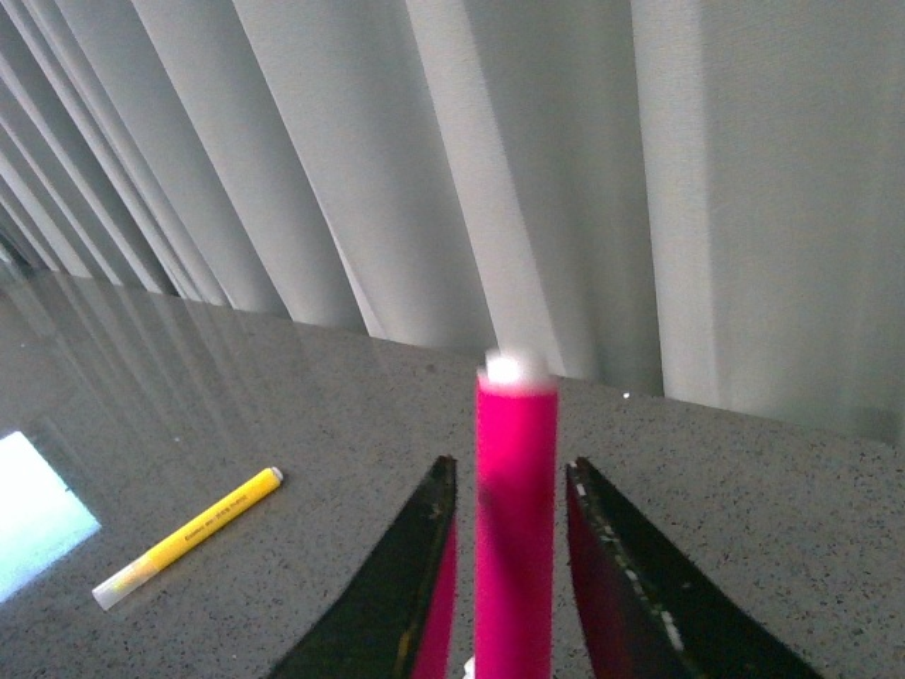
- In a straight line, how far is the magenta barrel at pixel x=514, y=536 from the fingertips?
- Roughly 1.1 centimeters.
